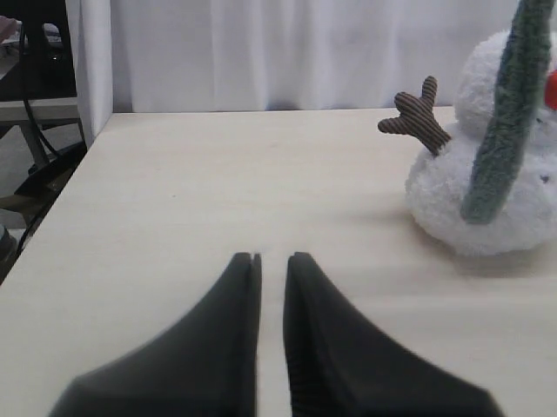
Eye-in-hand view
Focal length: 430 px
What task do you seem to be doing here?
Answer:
I may be about to handle the plush toy, but my gripper isn't holding anything and the exact task isn't clear.
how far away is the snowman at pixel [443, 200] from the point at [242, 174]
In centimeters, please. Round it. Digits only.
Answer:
24
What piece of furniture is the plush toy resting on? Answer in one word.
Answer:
Table
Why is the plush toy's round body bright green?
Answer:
The plush toy's round body is actually white, not bright green.
